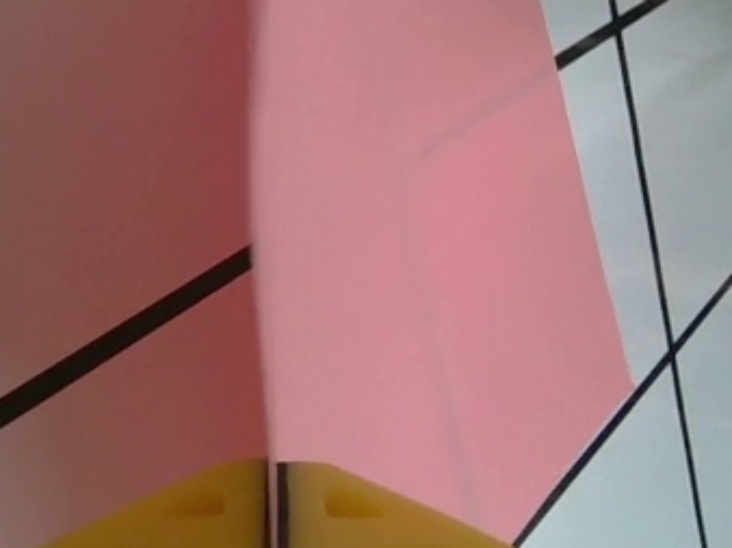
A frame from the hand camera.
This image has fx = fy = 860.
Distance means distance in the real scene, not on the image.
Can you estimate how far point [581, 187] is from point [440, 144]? 5.8 cm
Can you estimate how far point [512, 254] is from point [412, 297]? 3.6 cm
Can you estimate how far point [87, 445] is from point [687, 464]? 21.5 cm
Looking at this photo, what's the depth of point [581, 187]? 22.3 cm
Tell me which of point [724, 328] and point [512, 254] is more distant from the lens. Point [724, 328]
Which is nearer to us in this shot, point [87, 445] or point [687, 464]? Point [87, 445]
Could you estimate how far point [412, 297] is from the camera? 17.7 cm
